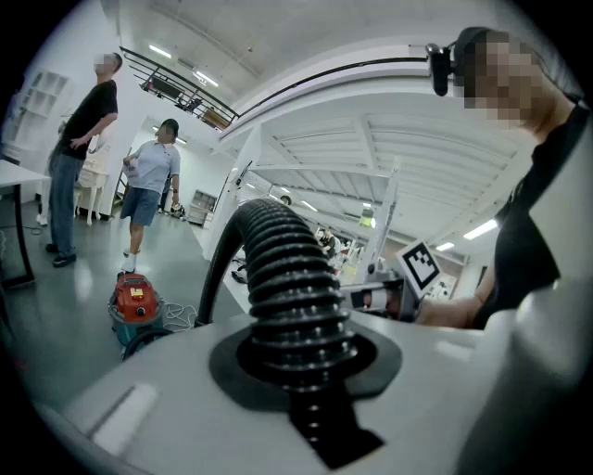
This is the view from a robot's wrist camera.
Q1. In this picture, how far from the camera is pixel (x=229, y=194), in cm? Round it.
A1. 194 centimeters or so.

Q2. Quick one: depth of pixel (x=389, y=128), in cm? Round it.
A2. Roughly 139 centimeters from the viewpoint.

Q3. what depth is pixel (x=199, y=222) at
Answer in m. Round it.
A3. Around 4.68 meters.

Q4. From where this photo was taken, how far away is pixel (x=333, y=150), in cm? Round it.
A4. Depth: 243 centimeters.

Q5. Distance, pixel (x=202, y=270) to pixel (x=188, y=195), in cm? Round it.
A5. ~402 centimeters

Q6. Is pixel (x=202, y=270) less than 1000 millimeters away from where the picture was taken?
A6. no

